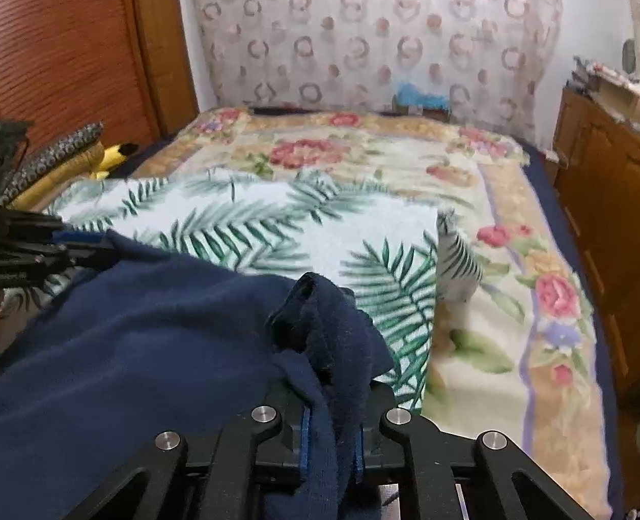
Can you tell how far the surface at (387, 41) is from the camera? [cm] 147.2
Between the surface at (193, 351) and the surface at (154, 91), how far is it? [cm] 144.2
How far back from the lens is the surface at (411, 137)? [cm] 103.5
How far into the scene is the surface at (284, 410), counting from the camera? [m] 0.084
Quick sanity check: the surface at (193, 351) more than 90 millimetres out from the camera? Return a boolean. true
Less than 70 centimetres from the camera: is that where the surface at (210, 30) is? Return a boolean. false
